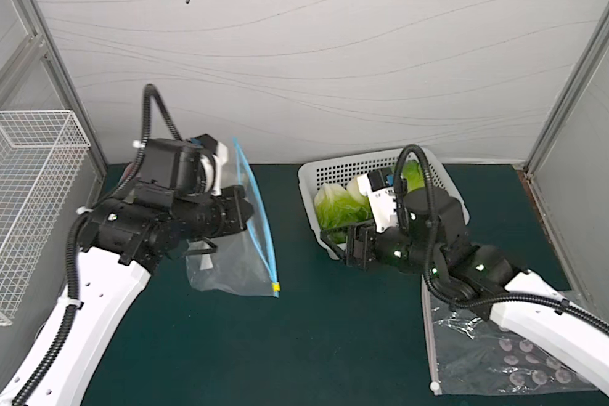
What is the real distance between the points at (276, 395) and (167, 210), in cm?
51.2
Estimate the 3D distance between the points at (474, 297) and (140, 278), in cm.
38.1
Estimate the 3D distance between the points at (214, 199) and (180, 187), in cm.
9.1
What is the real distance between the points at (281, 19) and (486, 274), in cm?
67.4
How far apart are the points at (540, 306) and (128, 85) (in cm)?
96.1
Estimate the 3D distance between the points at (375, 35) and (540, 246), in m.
0.638
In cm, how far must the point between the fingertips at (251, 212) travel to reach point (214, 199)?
10.8
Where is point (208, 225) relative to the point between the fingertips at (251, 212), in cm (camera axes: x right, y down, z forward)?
-4.4, 1.7, -12.8
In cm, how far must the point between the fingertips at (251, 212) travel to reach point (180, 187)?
19.9
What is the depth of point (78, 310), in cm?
43.1
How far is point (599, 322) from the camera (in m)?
0.472
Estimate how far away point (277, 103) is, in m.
1.117
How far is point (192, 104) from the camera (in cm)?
110.6
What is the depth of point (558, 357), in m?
0.504
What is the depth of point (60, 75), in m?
1.009
